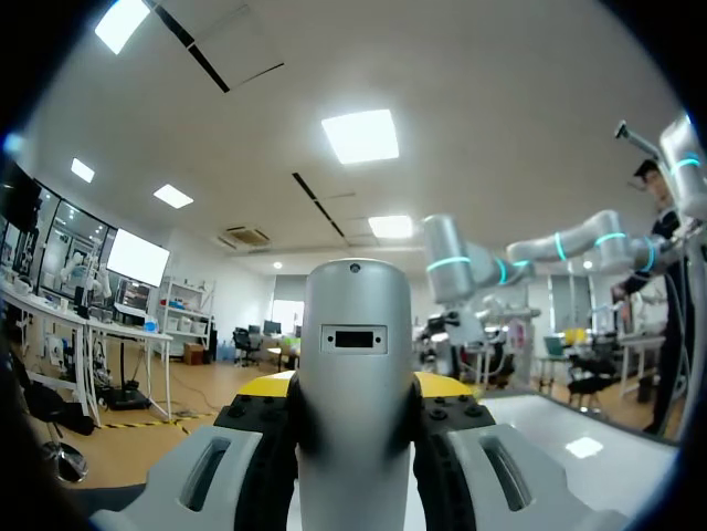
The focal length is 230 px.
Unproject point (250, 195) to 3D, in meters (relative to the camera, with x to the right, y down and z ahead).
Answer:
(-1.483, -1.071, 2.822)

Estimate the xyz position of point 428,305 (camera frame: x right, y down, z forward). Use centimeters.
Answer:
(143.2, 66.5, 470.0)

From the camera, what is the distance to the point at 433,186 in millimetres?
2531

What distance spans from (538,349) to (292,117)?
5662 mm

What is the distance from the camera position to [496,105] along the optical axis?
1.31m

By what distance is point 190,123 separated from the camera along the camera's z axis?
151.6cm

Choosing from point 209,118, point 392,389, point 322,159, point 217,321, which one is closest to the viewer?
point 392,389

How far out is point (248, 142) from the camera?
1916 millimetres

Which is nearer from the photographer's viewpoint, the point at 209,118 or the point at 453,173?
the point at 209,118

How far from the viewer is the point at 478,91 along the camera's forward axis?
1238mm

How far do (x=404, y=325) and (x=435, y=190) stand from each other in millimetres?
2859

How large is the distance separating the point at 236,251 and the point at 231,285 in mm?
827

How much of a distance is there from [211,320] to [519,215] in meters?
5.99

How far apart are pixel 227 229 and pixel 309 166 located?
2.47 m

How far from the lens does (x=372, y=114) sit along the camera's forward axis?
1553 mm

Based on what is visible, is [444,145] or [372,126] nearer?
[372,126]

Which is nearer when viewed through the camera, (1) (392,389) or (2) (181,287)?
(1) (392,389)

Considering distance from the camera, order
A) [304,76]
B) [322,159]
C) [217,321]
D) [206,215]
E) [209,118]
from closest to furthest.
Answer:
1. [304,76]
2. [209,118]
3. [322,159]
4. [206,215]
5. [217,321]

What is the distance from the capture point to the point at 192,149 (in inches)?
73.72

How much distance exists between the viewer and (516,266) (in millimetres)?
689

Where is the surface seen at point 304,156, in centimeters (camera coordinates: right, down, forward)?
(-57.3, -122.6, 218.7)

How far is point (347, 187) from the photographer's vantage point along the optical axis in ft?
8.86

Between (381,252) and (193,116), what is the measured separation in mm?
3733
